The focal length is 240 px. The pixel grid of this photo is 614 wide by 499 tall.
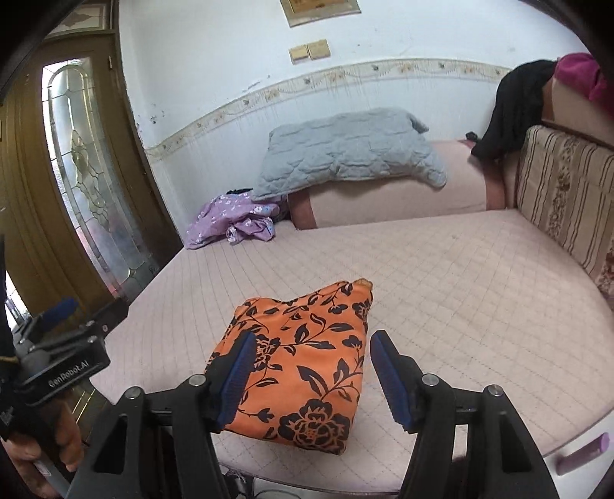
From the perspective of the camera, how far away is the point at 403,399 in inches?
2.80

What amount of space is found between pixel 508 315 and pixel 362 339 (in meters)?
0.277

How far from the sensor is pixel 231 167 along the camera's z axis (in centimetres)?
106.9

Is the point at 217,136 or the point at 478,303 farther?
the point at 217,136

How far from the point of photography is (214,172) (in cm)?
110.4

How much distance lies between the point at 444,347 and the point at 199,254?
846 mm

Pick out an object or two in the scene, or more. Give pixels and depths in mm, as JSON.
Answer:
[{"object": "bed", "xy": [461, 276], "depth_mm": 424}, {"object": "folded orange cloth", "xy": [303, 369], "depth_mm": 276}, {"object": "purple garment", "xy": [234, 223], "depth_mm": 783}]

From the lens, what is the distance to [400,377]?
0.079 metres

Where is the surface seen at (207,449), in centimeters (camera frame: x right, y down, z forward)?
(-2.9, 4.9, 4.6)

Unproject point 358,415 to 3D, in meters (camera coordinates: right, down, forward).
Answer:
(0.061, 0.189, 0.262)

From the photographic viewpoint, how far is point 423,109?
2.410 feet

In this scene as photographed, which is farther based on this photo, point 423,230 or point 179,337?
point 423,230

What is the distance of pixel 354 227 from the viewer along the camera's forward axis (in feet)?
2.403

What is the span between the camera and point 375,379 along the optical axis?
0.301 metres

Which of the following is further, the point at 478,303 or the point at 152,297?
the point at 152,297

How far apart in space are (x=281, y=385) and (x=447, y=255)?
1.509 ft

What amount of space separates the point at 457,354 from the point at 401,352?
9.0 cm

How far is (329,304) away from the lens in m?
0.367
